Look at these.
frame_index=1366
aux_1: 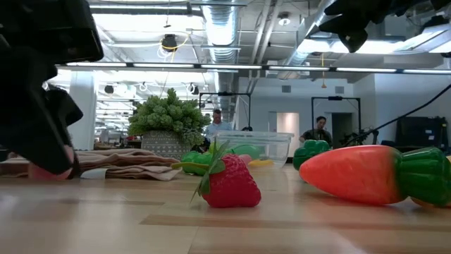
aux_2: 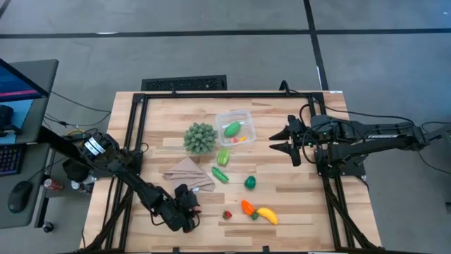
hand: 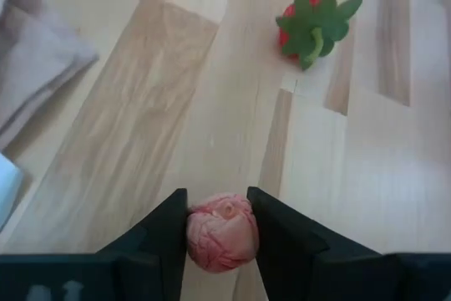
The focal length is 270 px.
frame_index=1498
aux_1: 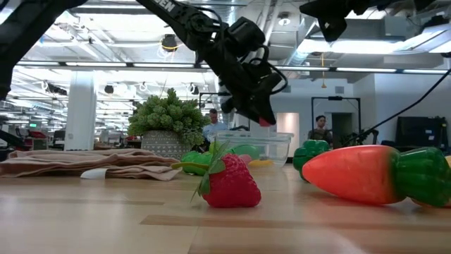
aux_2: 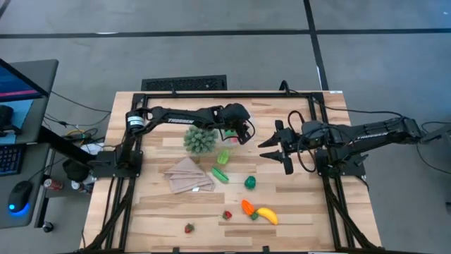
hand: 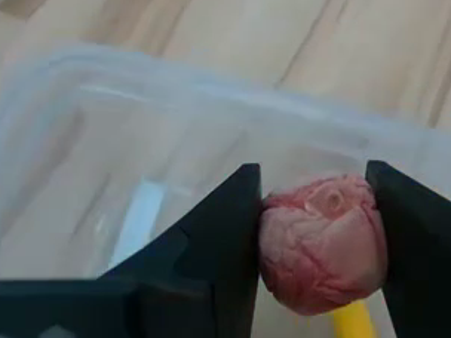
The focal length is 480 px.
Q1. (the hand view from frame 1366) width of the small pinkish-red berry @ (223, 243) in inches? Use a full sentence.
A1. To fit around the small pinkish-red berry @ (223, 243), the fingers should spread 0.9 inches.

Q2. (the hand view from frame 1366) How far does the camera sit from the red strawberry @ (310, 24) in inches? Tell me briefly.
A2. The camera depth at the red strawberry @ (310, 24) is 5.5 inches.

